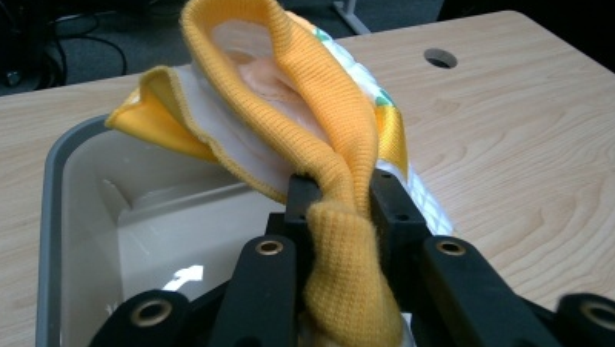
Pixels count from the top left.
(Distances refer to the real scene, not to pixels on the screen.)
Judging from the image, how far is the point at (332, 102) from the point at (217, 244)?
197 millimetres
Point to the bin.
(54, 215)
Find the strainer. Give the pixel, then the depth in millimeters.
not in view
